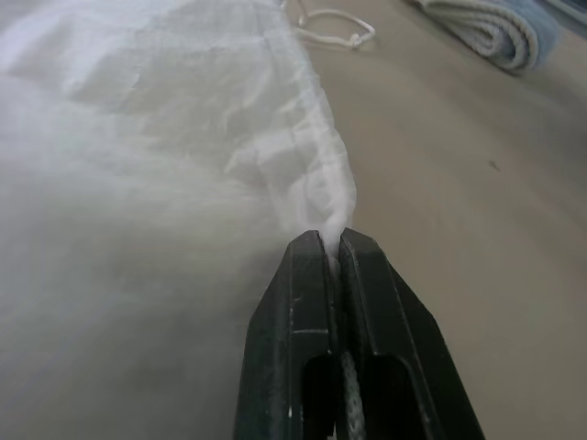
3D dist the spot at x=511, y=22 to the spot at x=368, y=296 (inches): 12.2
pixel of the white fabric: x=275, y=156
the spot at x=295, y=130 ↔ the spot at x=335, y=161 distance (inches): 0.8
